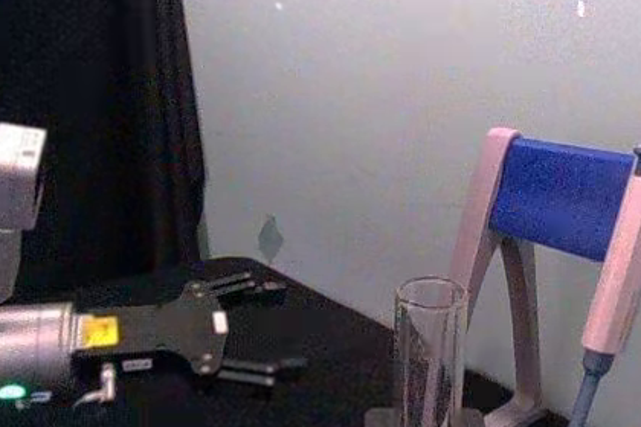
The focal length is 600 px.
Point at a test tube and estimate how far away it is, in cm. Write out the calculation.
Position in the image: (435, 324)
Edges: (397, 412), (459, 414)
Size in pixels = sqrt((459 - 397)**2 + (414 - 412)**2) = 62 px
Actual size ~ 1.4 cm
Depth = focal length * actual size / size in pixels = 600 * 1.4 / 62 = 13.5 cm
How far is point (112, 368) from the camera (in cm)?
38.7
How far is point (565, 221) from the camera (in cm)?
39.0
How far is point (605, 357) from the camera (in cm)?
34.3
